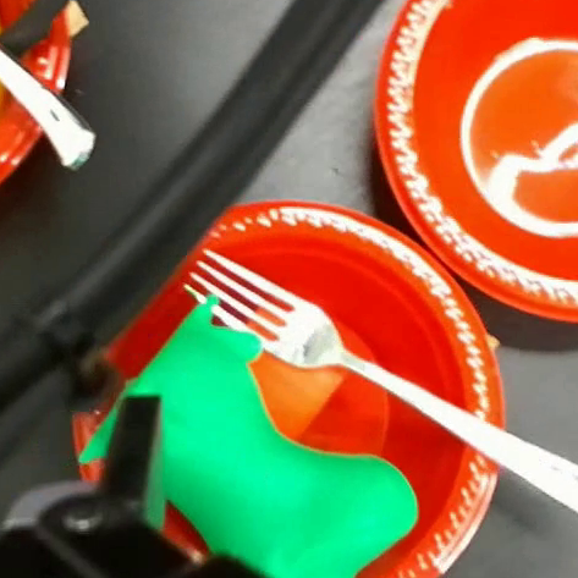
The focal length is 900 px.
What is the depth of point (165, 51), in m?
0.428
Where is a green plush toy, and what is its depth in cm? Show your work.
Position in the image: (299, 508)
Endpoints: (142, 372), (356, 573)
Apparent span = sqrt((356 - 142)**2 + (573 - 372)**2) = 294 px
True span ~ 10.8 cm
Distance from the camera = focal length * true span / apparent span = 900 * 10.8 / 294 = 33.1 cm
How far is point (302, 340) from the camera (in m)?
0.361
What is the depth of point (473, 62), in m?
0.411
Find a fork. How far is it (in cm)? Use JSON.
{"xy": [260, 309], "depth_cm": 36.7}
